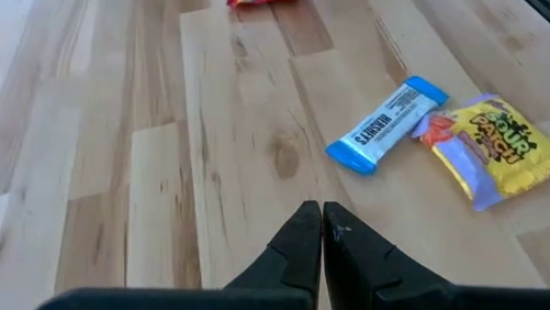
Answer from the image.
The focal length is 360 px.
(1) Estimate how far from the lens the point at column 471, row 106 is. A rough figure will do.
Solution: 242 mm
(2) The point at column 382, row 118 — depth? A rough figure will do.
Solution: 245 mm
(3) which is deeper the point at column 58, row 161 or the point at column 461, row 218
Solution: The point at column 58, row 161
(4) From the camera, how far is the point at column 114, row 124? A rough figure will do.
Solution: 287 mm
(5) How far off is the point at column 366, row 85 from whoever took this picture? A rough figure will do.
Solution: 276 mm
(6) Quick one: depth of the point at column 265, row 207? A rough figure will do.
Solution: 228 mm
